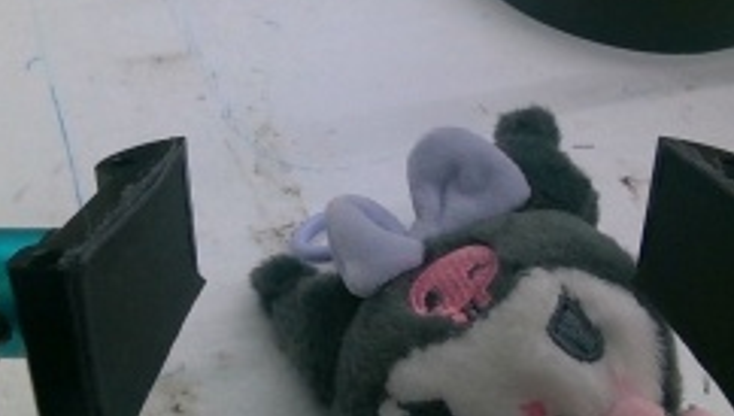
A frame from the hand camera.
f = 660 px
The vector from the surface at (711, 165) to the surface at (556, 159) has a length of 2.8 inches.
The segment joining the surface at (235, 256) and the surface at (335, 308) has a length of 2.0 inches.
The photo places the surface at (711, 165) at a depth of 3.6 inches.
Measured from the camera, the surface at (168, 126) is 8.9 inches away.
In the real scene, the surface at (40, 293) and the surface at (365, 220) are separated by 3.3 inches, point to point.
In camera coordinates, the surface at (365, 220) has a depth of 5.7 inches.
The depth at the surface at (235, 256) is 7.5 inches.
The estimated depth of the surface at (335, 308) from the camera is 6.0 inches.
